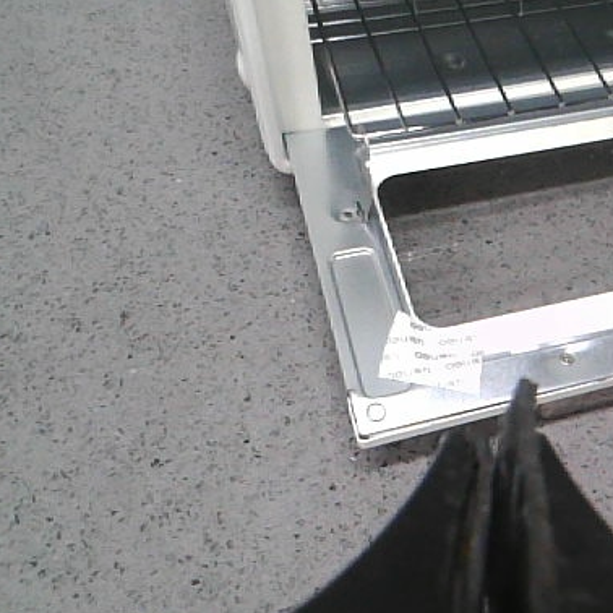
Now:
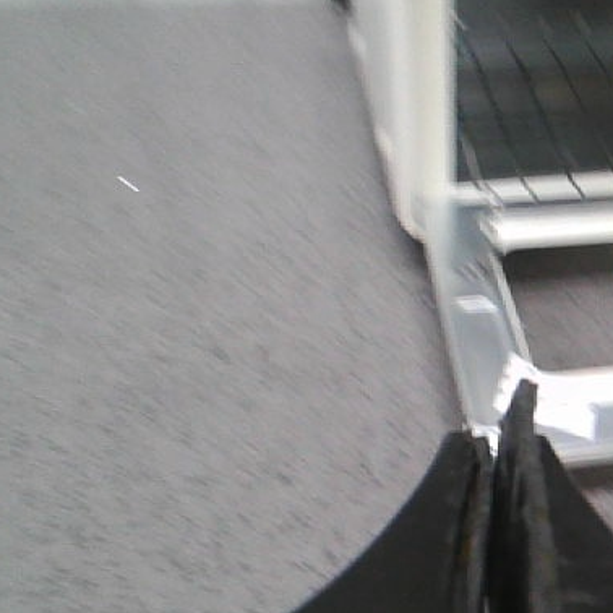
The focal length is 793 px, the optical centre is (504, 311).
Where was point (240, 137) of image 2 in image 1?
[86, 58]
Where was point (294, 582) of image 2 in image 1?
[173, 577]
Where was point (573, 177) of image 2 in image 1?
[455, 87]
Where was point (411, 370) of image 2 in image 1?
[292, 323]
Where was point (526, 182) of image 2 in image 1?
[403, 98]
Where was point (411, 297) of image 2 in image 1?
[289, 237]
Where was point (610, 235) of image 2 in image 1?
[498, 153]
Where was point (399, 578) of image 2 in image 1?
on the gripper
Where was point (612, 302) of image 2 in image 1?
[508, 223]
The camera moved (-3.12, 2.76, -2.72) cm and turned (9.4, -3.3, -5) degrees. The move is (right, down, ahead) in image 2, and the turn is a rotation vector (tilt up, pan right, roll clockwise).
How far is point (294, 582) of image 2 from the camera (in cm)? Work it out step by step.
Match in image 1: (173, 577)
Lens distortion: small
With the camera's turn undone = (173, 577) rotated by (-9.4, 3.3, 5) degrees = (176, 693)
Parallax in x = 176 - 294 = -118 px
Pixels from centre = 176 - 504 = -328 px
Depth = (focal length * move right - pixels from centre * move ahead) / parallax = (793 * (-3.12) - (-328) * (-2.72)) / (-118) = (-2474.16 - 892.16) / (-118) = -3366.32 / (-118) = 28.5 cm
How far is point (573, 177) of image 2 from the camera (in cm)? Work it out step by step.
Match in image 1: (455, 87)
Lens distortion: small
With the camera's turn undone = (455, 87) rotated by (-9.4, 3.3, 5) degrees = (515, 221)
Parallax in x = 515 - 573 = -58 px
Pixels from centre = 515 - 504 = 11 px
Depth = (focal length * move right - pixels from centre * move ahead) / parallax = (793 * (-3.12) - 11 * (-2.72)) / (-58) = (-2474.16 - (-29.92)) / (-58) = -2444.24 / (-58) = 42.1 cm
